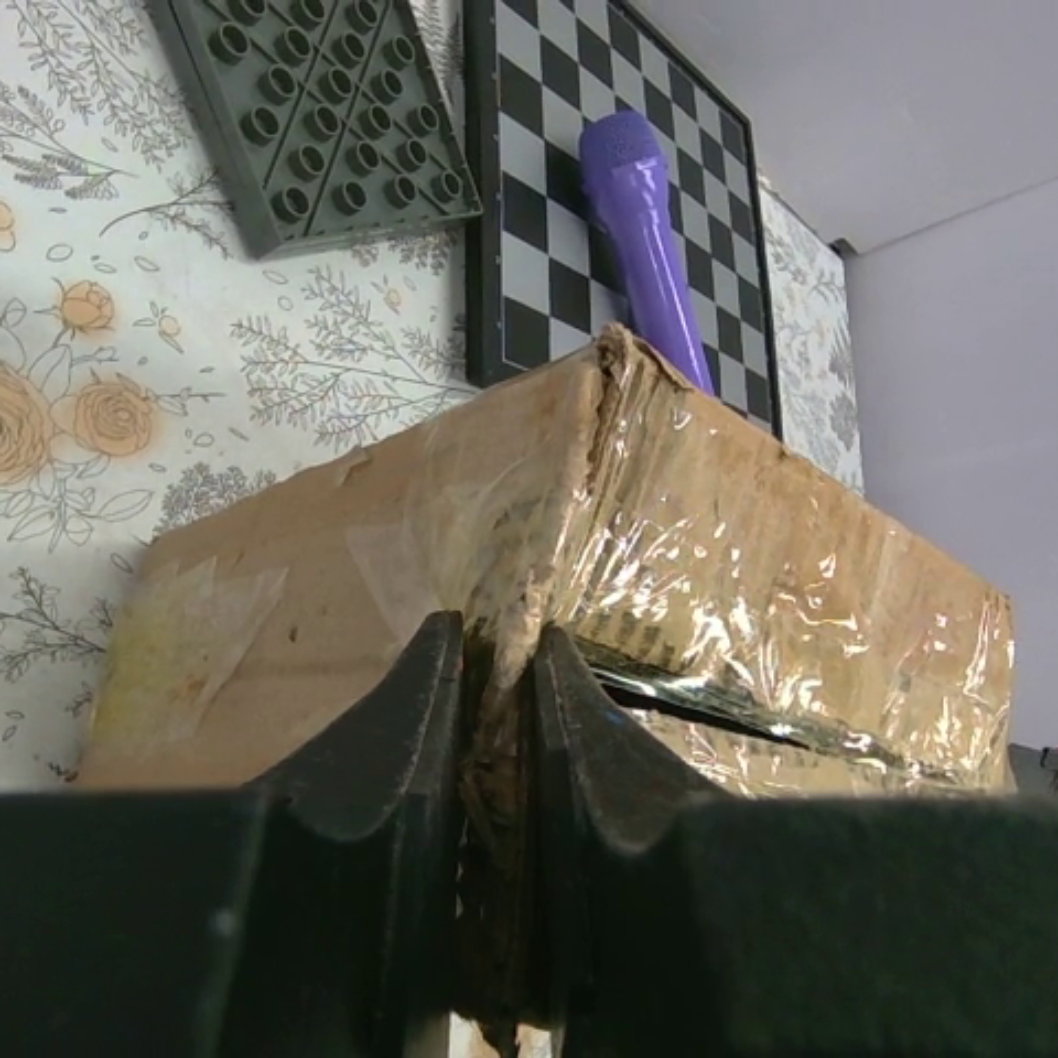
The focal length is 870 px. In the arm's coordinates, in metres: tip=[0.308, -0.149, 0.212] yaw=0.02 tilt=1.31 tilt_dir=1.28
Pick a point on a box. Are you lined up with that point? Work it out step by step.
Box: at (594, 497)
Where the gripper would land if lowered vertically: (235, 680)
Gap right in the picture ≈ -0.003 m
Gap up in the picture ≈ 0.021 m
Picture right, in the arm's axes = (cos(yaw), sin(yaw)) = (cos(0.02), sin(0.02)) = (1.000, 0.020)
Picture up, in the arm's axes = (-sin(yaw), cos(yaw)) = (-0.020, 1.000)
Move = gap right × picture right + gap up × picture up = -0.003 × (1.000, 0.020) + 0.021 × (-0.020, 1.000) = (-0.003, 0.021) m
Target = tip + move = (0.308, -0.149) + (-0.003, 0.021) = (0.305, -0.128) m
Distance to move = √((-0.003)² + 0.021²) = 0.021 m
Lined up (within 0.02 m)? 0.021 ≥ 0.02, so no
